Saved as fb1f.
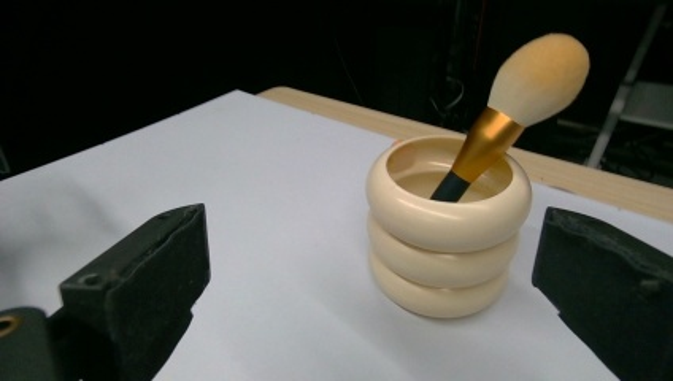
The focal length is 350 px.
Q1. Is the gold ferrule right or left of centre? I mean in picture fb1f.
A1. right

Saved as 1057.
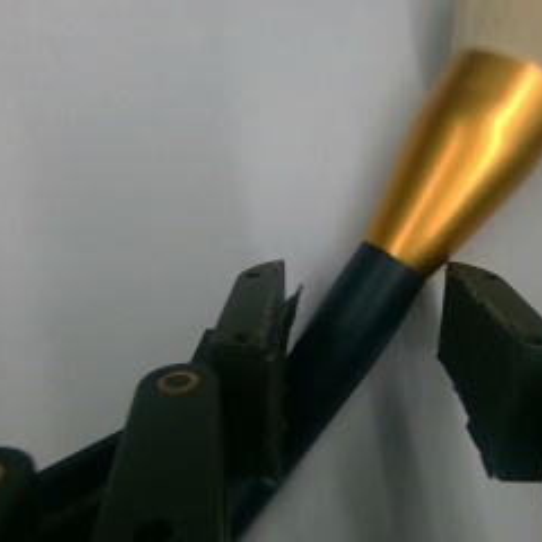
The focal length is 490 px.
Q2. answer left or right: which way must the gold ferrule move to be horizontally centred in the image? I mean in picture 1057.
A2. left

